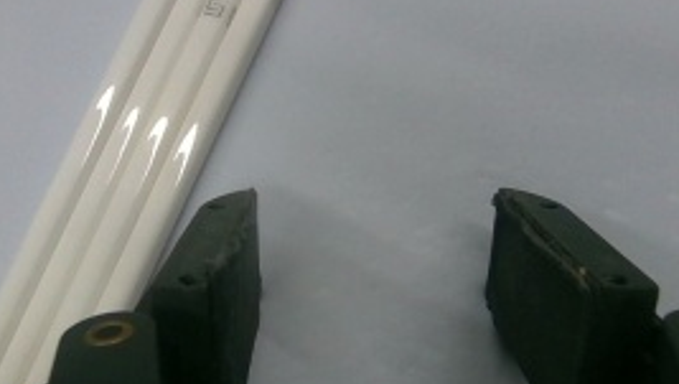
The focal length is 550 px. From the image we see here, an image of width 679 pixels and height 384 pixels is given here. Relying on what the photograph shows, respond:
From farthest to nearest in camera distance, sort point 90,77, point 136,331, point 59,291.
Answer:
point 90,77 > point 59,291 > point 136,331

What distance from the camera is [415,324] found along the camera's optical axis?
107 mm

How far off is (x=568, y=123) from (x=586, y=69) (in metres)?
0.015

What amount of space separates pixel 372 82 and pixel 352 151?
1.8cm

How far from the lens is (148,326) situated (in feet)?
0.211

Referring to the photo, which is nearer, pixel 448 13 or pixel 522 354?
pixel 522 354

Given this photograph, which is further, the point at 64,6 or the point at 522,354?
the point at 64,6

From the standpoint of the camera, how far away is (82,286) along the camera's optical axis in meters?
0.106

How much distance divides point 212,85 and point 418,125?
46 mm

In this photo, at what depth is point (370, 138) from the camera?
120mm

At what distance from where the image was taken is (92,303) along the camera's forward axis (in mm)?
105

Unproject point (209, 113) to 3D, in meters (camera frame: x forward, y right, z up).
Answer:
(0.118, -0.028, 0.017)

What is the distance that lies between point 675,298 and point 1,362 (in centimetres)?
12.9

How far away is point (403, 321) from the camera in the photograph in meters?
0.107

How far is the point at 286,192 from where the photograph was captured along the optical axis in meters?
0.116

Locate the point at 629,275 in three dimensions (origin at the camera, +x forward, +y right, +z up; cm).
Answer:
(6.8, 3.5, -1.0)

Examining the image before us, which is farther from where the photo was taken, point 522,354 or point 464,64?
point 464,64

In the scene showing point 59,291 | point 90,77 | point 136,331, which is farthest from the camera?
point 90,77

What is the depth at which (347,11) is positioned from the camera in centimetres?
13.2

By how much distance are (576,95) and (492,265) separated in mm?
46

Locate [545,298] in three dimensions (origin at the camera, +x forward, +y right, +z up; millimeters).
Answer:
(75, 28, -14)

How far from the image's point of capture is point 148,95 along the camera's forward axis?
120 mm
